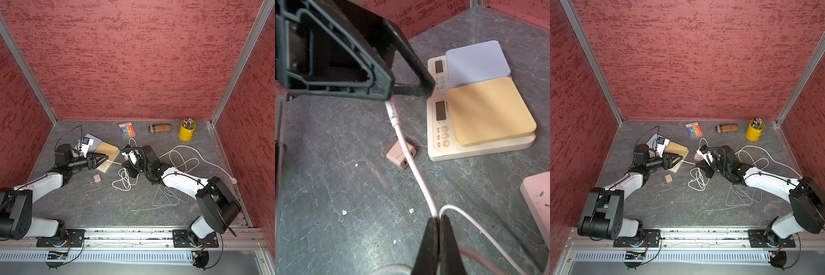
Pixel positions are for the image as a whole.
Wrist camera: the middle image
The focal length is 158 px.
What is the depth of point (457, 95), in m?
0.304
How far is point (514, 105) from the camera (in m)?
0.268
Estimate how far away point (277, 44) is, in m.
0.105
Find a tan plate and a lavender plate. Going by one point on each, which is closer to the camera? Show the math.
Tan plate: pixel (487, 112), depth ≈ 27.1 cm
Lavender plate: pixel (478, 61), depth ≈ 34.9 cm
Comparison: 27.1 < 34.9
Answer: tan plate
